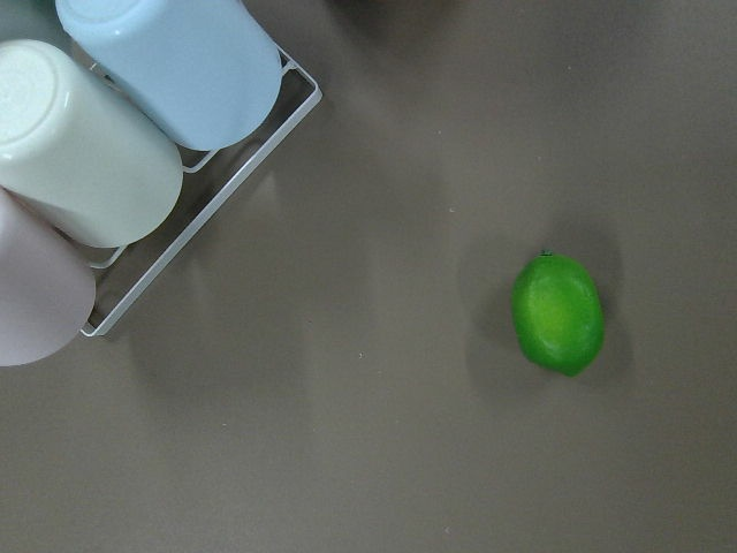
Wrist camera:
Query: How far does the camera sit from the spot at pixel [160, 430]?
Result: About 0.366m.
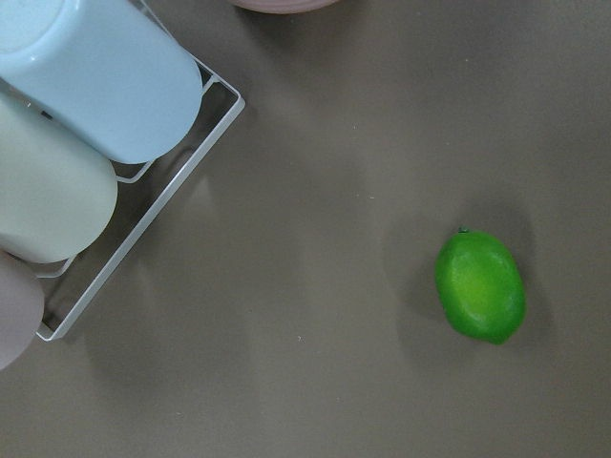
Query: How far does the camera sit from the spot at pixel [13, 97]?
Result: About 0.196m.
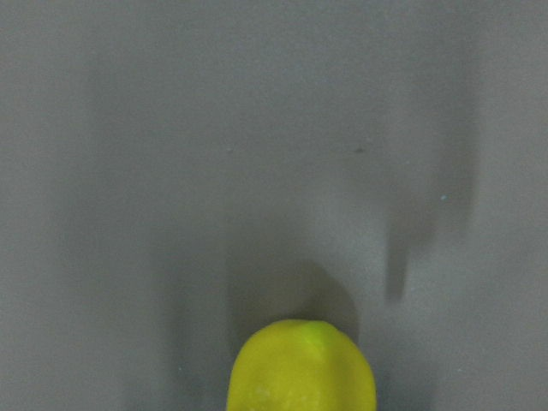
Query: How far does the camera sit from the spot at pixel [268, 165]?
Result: About 0.171m.
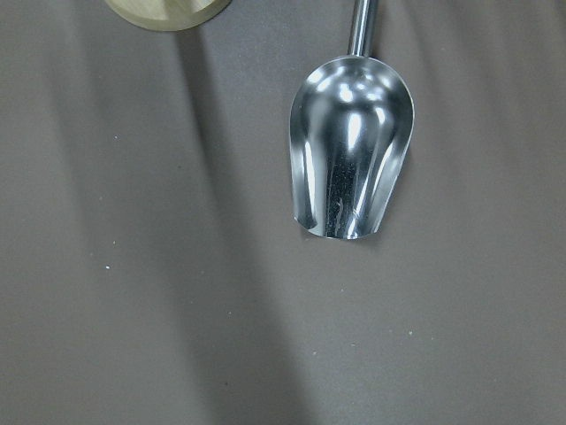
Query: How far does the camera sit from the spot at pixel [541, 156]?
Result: About 0.344m.
